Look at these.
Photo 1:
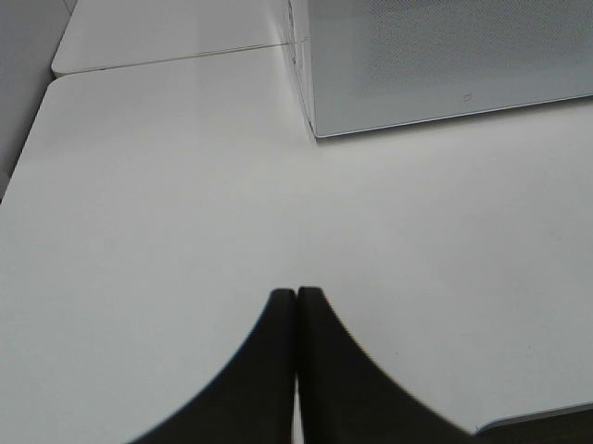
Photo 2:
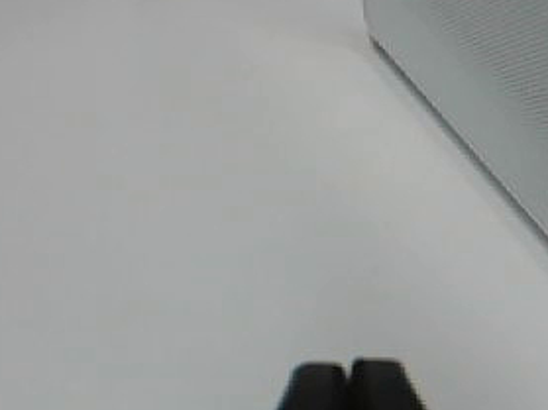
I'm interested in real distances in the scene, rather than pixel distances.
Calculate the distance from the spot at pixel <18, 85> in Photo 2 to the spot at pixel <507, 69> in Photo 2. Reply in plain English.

The straight-line distance between the spot at pixel <18, 85> in Photo 2 and the spot at pixel <507, 69> in Photo 2 is 29.4 cm.

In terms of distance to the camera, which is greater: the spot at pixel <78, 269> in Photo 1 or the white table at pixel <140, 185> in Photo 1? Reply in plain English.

Of the pair the spot at pixel <78, 269> in Photo 1 and the white table at pixel <140, 185> in Photo 1, the one farther out is the white table at pixel <140, 185> in Photo 1.

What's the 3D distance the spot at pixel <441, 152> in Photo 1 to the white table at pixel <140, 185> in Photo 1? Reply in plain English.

The vector from the spot at pixel <441, 152> in Photo 1 to the white table at pixel <140, 185> in Photo 1 has a length of 34.6 cm.

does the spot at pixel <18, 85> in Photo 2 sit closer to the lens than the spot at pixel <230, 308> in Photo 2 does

No

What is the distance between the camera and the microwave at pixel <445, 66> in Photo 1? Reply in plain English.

Measured from the camera, the microwave at pixel <445, 66> in Photo 1 is 48.6 cm away.

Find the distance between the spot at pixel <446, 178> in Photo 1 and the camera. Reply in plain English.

The z-distance from the camera to the spot at pixel <446, 178> in Photo 1 is 49.0 cm.

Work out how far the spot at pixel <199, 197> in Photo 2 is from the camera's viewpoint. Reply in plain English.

The camera sees the spot at pixel <199, 197> in Photo 2 at a depth of 49.2 cm.

